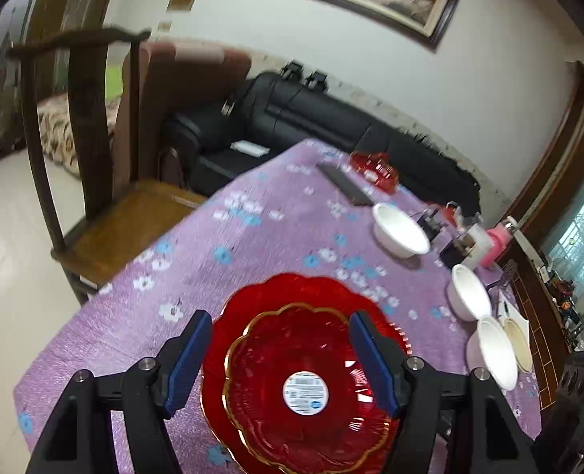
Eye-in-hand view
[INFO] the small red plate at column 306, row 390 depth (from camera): 19.3 centimeters
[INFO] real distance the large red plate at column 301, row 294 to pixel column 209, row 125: 122.4 centimeters
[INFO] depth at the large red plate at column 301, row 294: 23.6 centimeters
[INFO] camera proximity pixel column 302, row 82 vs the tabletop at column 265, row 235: The tabletop at column 265, row 235
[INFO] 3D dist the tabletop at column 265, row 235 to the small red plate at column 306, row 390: 19.8 centimeters
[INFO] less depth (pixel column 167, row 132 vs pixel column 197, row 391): Pixel column 197, row 391
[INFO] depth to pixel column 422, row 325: 32.5 centimeters
